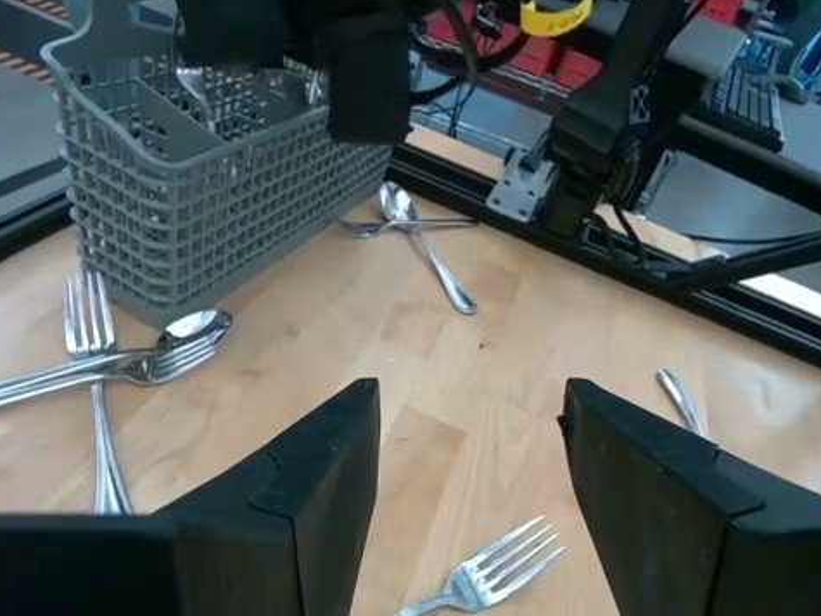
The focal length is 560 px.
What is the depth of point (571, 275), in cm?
59.5
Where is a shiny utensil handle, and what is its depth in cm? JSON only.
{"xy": [462, 301], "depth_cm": 50.6}
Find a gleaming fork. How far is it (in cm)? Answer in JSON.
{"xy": [481, 583], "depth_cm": 30.9}
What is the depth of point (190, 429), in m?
0.340
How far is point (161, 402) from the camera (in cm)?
34.8
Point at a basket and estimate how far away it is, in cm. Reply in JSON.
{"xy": [201, 198], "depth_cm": 34.4}
